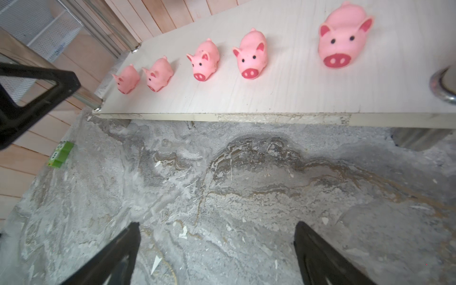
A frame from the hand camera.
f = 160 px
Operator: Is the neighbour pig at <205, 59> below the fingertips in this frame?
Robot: No.
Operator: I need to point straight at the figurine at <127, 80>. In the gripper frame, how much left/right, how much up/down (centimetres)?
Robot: The sideways and vertical offset from the gripper's axis to the figurine at <127, 80> is 16.7 cm to the left and 5.0 cm up.
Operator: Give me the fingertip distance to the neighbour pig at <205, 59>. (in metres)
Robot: Around 0.173 m to the neighbour pig at <205, 59>.
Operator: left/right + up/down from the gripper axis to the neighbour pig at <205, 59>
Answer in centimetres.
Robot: It's 1.8 cm to the left and 8.3 cm up.
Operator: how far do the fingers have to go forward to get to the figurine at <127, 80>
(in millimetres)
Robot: Around 238 mm to go.
